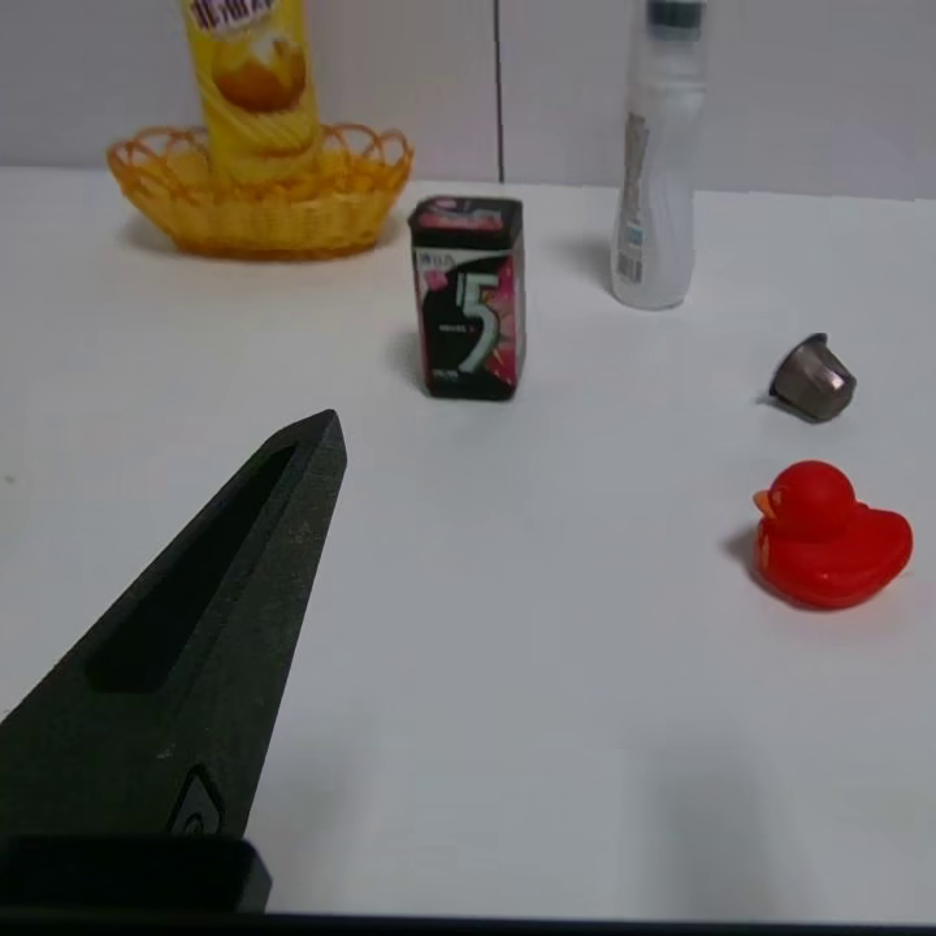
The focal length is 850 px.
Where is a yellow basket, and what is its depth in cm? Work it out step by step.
Location: (313, 216)
Endpoints: (125, 195), (401, 191)
Size in the image = sqrt((401 - 125)^2 + (195 - 191)^2) = 276 px
Real size: about 15.7 cm
Depth = focal length * real size / size in the image = 850 * 15.7 / 276 = 48.4 cm
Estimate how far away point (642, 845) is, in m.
0.22
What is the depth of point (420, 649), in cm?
27.0
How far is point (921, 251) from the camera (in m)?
0.54
